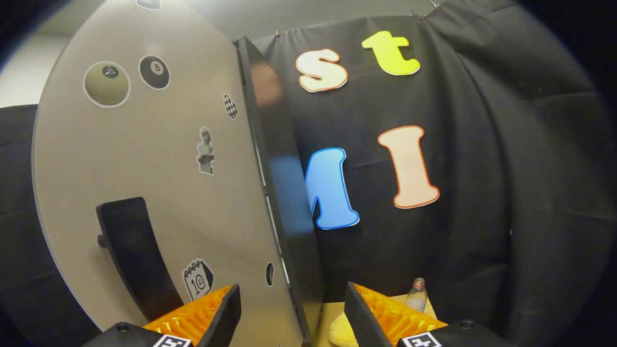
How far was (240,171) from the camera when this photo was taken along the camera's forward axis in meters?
0.37

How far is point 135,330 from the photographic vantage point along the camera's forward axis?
5.0cm

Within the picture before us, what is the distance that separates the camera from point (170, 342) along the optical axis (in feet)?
0.17

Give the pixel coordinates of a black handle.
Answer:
[135, 257]

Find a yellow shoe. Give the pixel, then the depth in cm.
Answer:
[343, 333], 44.7 cm

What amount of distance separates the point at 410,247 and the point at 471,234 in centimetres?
25.4

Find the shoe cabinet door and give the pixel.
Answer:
[153, 205]

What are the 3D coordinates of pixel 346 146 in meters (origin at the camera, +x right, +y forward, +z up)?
(0.136, 0.794, 0.112)

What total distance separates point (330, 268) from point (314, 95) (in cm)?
77.5

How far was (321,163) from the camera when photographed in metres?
0.80

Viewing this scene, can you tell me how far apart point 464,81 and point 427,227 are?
26.32 inches

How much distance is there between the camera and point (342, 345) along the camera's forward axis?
0.43m

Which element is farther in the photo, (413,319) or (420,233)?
(420,233)

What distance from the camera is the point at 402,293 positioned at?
717mm

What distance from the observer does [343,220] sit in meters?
0.77

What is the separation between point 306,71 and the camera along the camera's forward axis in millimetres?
842

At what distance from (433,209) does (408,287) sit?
0.36m

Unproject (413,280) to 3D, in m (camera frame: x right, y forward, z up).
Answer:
(0.415, 0.709, -0.453)

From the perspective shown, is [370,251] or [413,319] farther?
[370,251]
